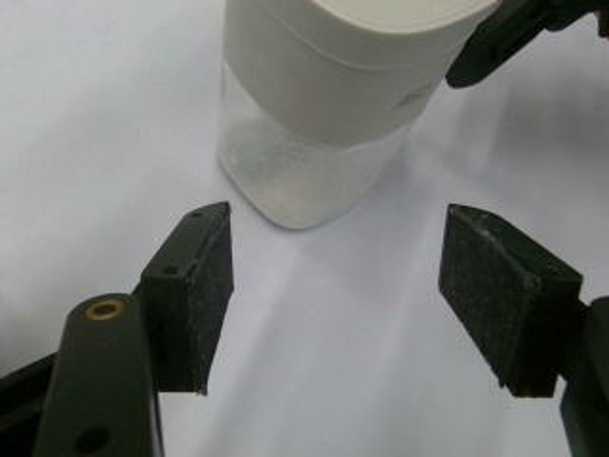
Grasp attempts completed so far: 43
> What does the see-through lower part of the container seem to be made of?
It seems to be made of clear plastic.
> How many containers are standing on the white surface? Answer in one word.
One
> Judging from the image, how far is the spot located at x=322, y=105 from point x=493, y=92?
Just about 19.7 cm.
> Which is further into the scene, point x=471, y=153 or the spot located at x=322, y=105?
It's point x=471, y=153.
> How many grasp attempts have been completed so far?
43 grasp attempts
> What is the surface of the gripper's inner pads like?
The pads look dark, rough and speckled.
